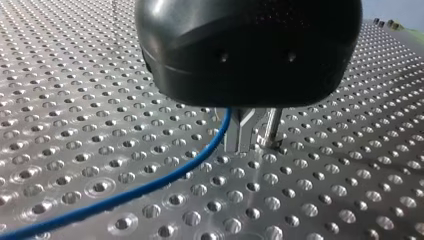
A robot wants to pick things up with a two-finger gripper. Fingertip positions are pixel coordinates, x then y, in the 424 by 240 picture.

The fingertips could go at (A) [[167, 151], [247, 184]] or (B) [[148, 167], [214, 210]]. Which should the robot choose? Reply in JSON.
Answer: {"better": "A", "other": "misses"}

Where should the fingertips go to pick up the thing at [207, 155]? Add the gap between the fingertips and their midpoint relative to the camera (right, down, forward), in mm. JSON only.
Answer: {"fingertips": [[191, 140], [212, 184]], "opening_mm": 40, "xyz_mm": [-8, 18, 172]}

